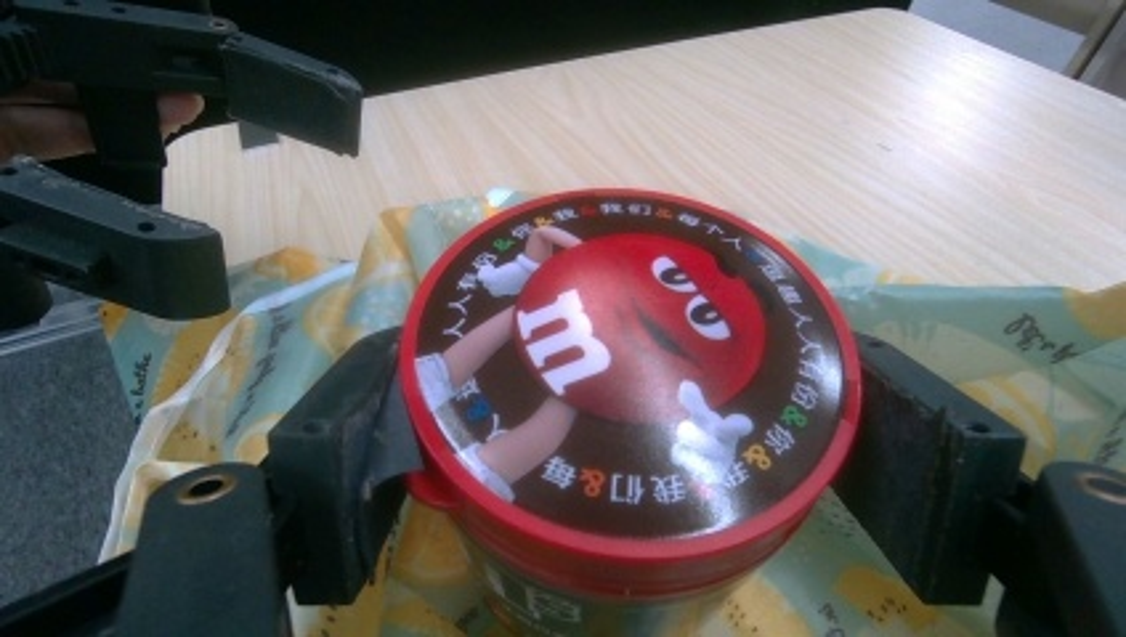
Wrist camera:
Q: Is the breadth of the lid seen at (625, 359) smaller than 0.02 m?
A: no
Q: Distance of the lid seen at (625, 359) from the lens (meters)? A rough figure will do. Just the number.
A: 0.07
